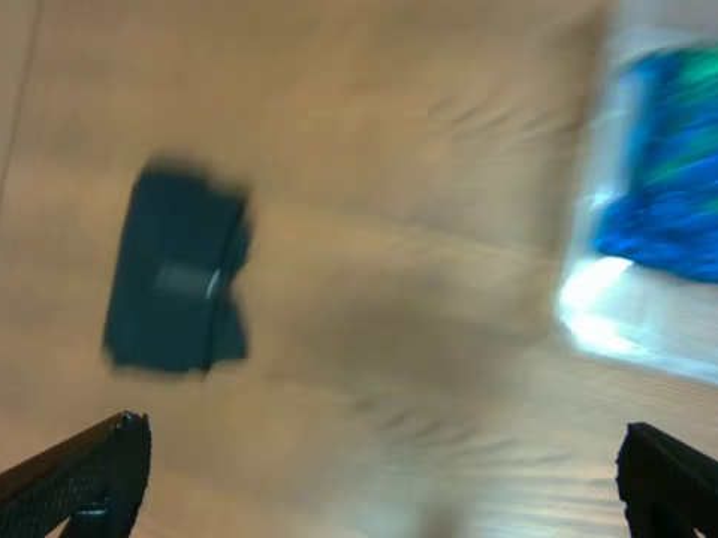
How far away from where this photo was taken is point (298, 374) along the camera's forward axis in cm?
46.3

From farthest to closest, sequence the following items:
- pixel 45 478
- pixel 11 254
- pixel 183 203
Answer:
pixel 11 254
pixel 183 203
pixel 45 478

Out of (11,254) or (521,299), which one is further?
(11,254)

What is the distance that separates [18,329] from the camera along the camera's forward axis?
0.551m

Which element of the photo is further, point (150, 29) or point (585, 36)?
point (150, 29)

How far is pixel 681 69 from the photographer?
13.27 inches

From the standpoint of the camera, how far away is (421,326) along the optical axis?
1.428 feet

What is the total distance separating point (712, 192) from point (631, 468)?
32.4cm

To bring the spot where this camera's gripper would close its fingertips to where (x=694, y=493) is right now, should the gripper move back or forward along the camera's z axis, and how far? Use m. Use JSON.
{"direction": "back", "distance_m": 0.026}

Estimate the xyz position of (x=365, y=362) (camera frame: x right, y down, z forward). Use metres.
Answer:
(0.007, 0.086, 0.447)

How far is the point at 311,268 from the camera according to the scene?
465mm

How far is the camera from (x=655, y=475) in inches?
3.13

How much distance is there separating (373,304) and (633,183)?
0.235m

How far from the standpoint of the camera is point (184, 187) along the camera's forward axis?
0.499 m

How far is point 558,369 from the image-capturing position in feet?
1.322

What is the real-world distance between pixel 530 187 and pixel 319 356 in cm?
24.5

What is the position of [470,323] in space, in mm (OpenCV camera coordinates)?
(99, 48, 424)

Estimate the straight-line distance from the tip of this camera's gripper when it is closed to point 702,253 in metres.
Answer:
0.344

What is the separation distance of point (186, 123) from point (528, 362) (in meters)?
0.410

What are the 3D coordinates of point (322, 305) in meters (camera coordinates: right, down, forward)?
(-0.034, 0.035, 0.461)

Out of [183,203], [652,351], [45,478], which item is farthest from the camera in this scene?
[183,203]

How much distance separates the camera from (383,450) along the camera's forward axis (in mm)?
438

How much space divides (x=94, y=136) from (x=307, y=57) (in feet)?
0.823

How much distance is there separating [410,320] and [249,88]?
0.281 meters

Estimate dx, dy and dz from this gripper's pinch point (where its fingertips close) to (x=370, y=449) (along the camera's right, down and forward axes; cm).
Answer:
(0.7, 13.0, 34.6)

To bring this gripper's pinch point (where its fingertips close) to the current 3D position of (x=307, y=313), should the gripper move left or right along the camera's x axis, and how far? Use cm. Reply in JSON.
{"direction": "left", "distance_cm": 5.2}
